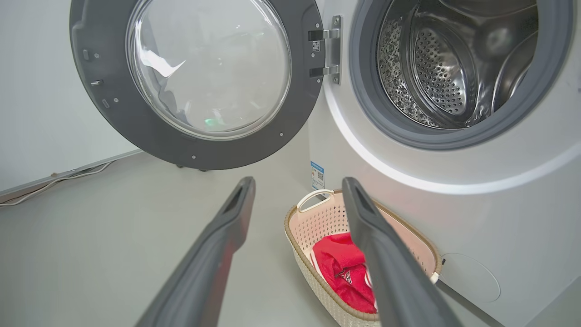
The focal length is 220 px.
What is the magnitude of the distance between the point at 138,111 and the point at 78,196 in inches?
37.07

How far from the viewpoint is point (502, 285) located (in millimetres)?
384

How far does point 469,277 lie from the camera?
1.427ft

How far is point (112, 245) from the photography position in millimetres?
712

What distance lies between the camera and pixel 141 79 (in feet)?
1.281

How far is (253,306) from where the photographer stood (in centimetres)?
51.7

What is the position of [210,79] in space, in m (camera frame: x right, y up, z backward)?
(-0.144, 0.188, -0.419)

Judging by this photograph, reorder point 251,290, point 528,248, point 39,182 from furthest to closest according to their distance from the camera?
point 39,182, point 251,290, point 528,248

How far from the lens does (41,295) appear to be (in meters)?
0.569

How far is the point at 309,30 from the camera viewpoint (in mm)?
456

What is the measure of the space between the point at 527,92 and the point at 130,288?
89.1 cm

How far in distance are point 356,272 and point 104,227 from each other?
87.5cm

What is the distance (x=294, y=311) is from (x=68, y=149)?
47.55 inches

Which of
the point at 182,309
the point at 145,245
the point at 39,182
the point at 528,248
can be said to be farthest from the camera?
the point at 39,182

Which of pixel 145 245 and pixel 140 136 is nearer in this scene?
pixel 140 136

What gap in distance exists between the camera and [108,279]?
1.944ft

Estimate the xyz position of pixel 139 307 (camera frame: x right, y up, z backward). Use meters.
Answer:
(-0.355, -0.311, -0.520)

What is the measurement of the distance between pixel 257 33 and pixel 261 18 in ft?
0.084

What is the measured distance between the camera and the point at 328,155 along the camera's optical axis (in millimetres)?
666

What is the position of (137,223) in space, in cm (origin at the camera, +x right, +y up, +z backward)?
(-54.2, -16.3, -79.6)

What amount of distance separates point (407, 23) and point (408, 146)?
0.234m

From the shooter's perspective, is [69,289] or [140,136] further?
[69,289]
